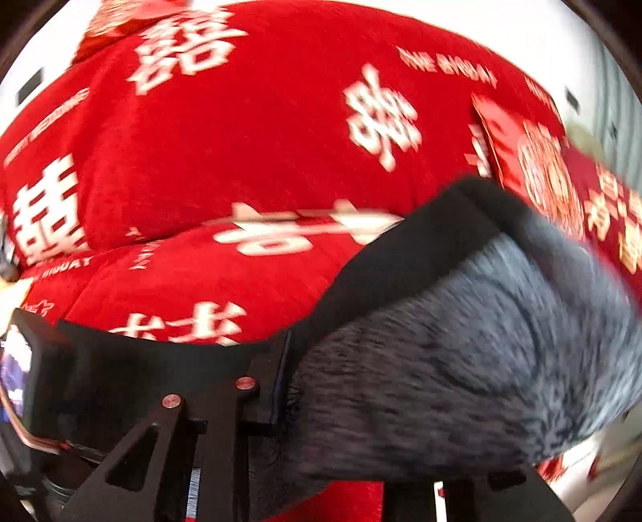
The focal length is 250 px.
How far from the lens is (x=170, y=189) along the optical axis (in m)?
0.382

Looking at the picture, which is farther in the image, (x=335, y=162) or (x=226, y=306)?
(x=335, y=162)

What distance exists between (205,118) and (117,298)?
13.57 inches

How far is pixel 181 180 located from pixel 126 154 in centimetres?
14.7

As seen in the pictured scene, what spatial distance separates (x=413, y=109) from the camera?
14.83 inches

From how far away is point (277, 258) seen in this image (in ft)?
1.281

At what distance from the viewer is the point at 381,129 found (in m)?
0.384

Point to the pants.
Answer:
(401, 257)

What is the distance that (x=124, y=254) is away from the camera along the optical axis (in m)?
0.426

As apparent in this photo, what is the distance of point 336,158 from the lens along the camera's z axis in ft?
1.310

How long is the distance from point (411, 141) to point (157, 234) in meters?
0.550

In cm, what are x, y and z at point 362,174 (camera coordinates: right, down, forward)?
(8.5, -18.1, 41.8)

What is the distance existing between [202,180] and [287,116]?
18.6 centimetres

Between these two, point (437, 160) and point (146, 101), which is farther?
point (437, 160)

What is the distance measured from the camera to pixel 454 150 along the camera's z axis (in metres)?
0.417

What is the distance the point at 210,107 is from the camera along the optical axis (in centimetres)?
32.9

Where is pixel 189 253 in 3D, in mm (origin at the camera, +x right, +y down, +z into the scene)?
(-228, -37, 408)
